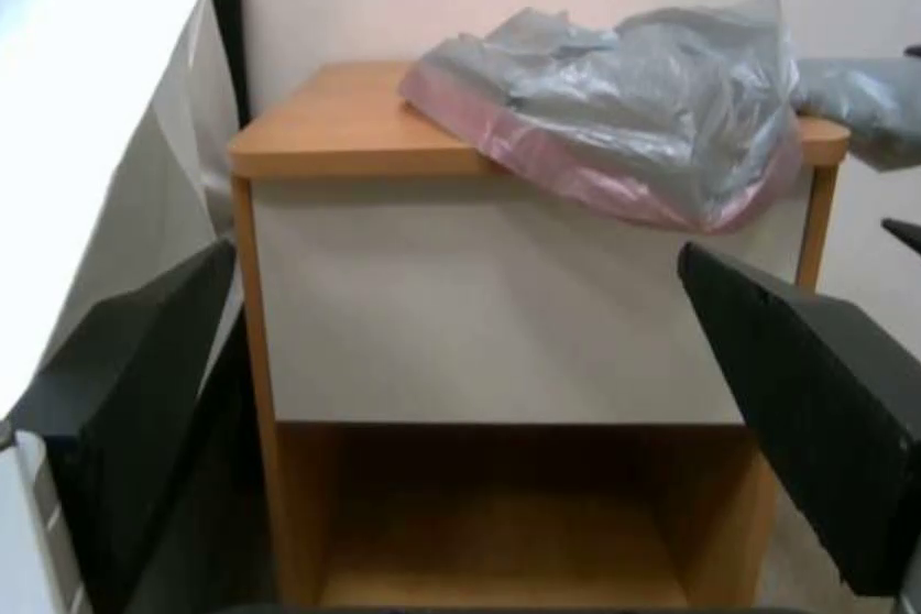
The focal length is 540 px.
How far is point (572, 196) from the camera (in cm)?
29.2
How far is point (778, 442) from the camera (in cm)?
9.1
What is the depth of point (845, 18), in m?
0.593
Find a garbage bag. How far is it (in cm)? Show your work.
Position in the image: (656, 119)
Edge pixels: (447, 129), (793, 111)
Size in pixels = sqrt((793 - 447)**2 + (129 - 111)**2) = 346 px
Real size ~ 18.4 cm
Depth = focal length * real size / size in pixels = 540 * 18.4 / 346 = 28.7 cm
